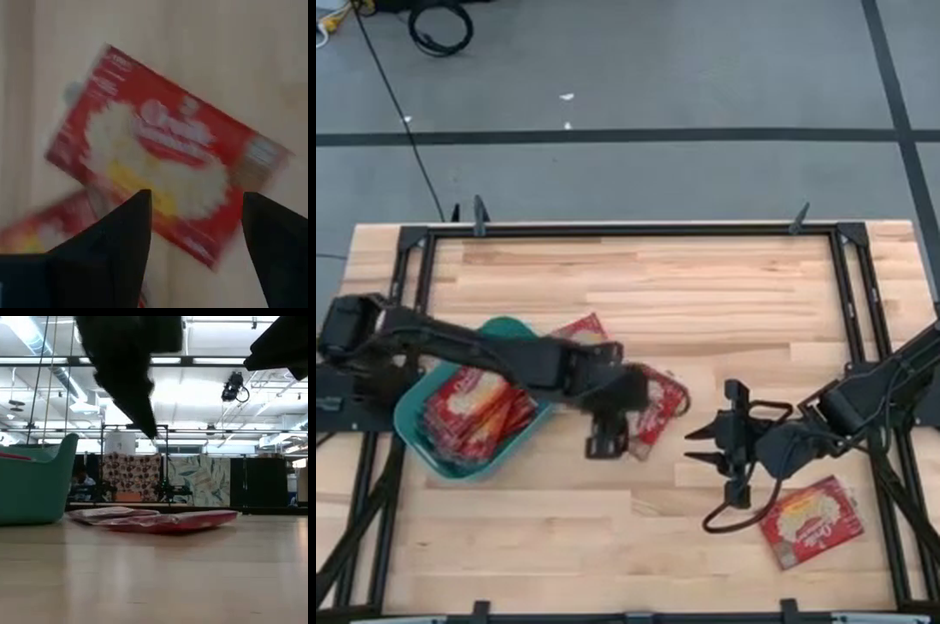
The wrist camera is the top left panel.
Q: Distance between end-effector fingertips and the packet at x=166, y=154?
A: 108 mm.
